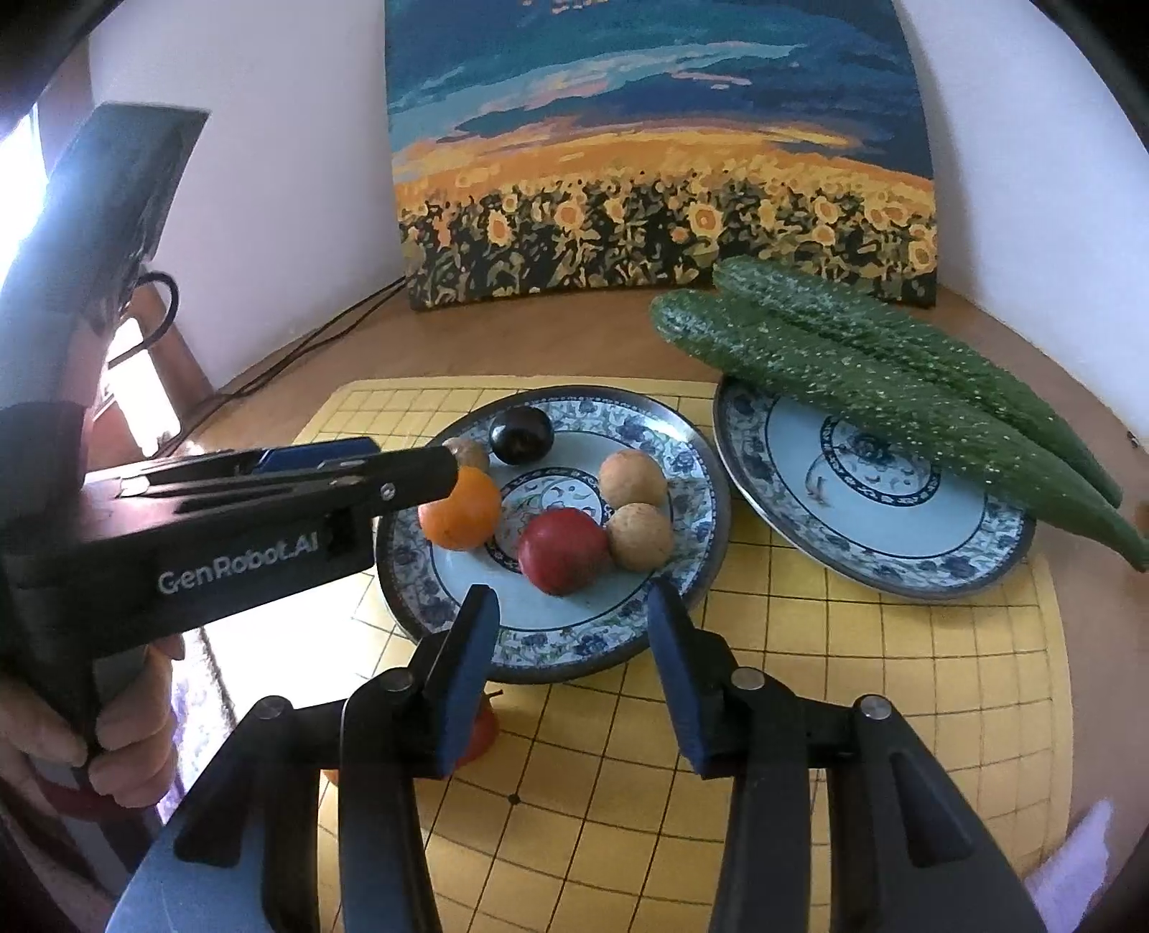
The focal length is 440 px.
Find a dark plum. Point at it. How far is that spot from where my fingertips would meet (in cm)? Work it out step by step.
Where the fingertips would meet: pixel (579, 603), depth ≈ 12.9 cm
Dark plum: pixel (521, 435), depth ≈ 19.3 cm
Forward = object depth - fingertip depth = 19.3 - 12.9 = 6.4 cm
Right of the fingertips ≈ -2.5 cm
Down from the fingertips ≈ -5.7 cm
Straight-line distance = sqrt(forward^2 + right^2 + down^2) = sqrt(6.4^2 + (-2.5)^2 + (-5.7)^2) = 8.9 cm
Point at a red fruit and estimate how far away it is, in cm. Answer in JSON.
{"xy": [564, 551], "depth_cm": 14.3}
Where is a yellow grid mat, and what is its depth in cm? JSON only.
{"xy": [826, 682], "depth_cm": 12.3}
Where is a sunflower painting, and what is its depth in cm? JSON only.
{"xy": [661, 151], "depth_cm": 27.4}
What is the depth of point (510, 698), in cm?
14.0
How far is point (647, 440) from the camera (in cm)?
20.3
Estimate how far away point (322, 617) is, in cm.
17.3
